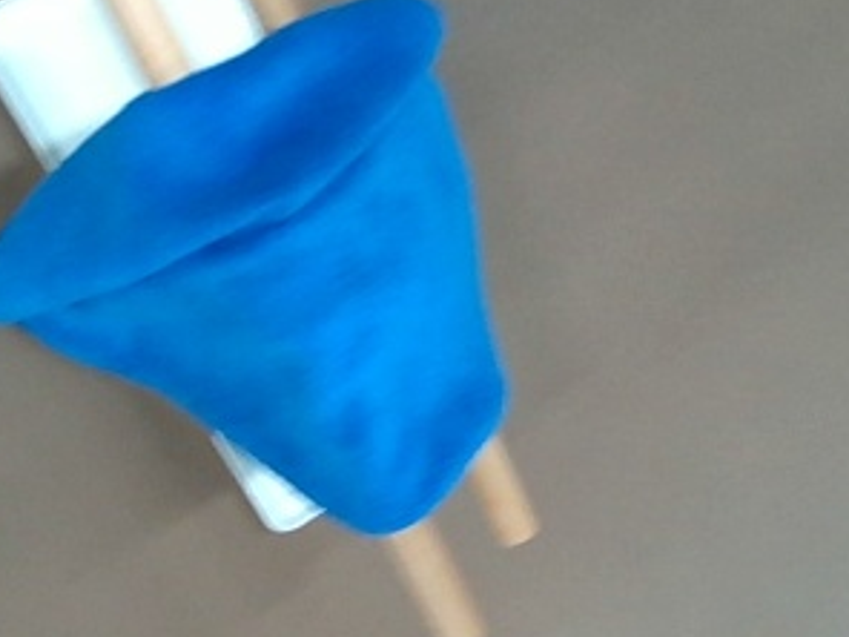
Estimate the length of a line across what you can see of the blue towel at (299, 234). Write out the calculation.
Real size ≈ 15.0 cm
Opposite edges: (196, 417), (431, 3)
Apparent size = √((431 - 196)² + (417 - 3)²) = 476 px
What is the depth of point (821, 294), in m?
0.569
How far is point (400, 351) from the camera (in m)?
0.332
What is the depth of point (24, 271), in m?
0.320
